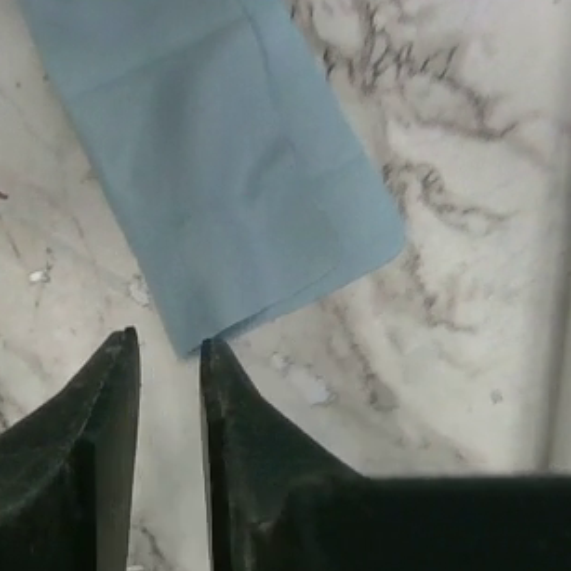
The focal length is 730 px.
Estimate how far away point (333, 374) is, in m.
0.198
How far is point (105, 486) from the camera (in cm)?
9.3
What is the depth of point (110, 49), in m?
0.225
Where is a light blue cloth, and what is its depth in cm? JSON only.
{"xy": [252, 203], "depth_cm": 21.0}
